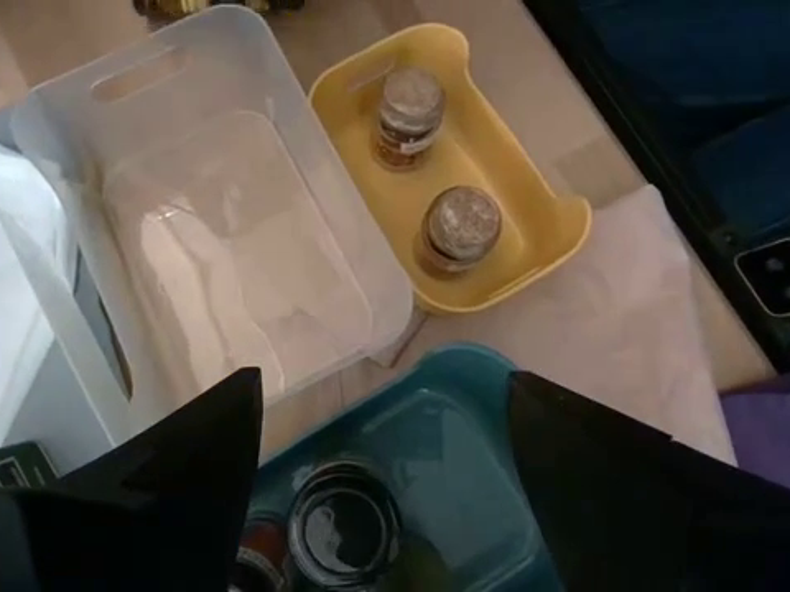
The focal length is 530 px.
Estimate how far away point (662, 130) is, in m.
0.341
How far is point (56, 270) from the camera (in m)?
0.312
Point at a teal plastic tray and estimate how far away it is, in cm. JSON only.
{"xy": [425, 430], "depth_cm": 30.1}
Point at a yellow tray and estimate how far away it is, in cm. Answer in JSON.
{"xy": [479, 158], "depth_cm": 33.3}
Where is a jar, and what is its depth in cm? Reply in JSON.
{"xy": [413, 97], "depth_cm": 28.2}
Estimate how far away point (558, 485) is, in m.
0.084
